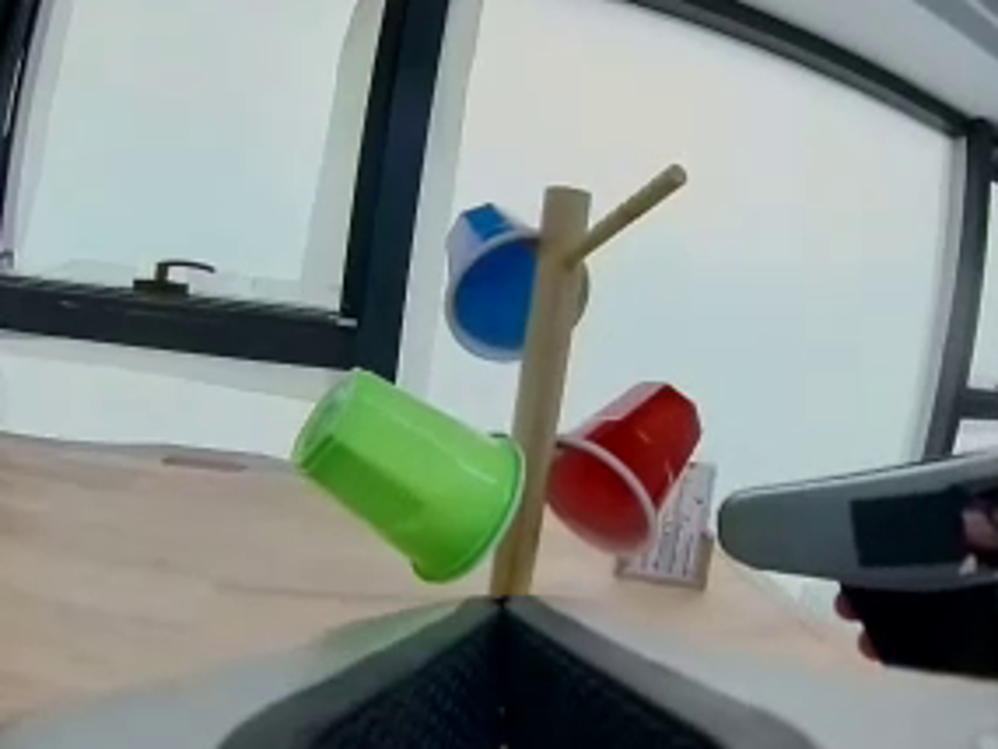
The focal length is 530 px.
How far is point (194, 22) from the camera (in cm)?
90.9
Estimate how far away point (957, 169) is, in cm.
126.9
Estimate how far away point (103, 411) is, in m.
0.95
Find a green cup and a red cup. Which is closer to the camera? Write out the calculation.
Green cup: pixel (425, 481), depth: about 19.7 cm
Red cup: pixel (614, 474), depth: about 22.7 cm
Depths: 19.7 < 22.7
Closer: green cup
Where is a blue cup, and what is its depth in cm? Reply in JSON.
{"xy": [488, 250], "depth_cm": 24.6}
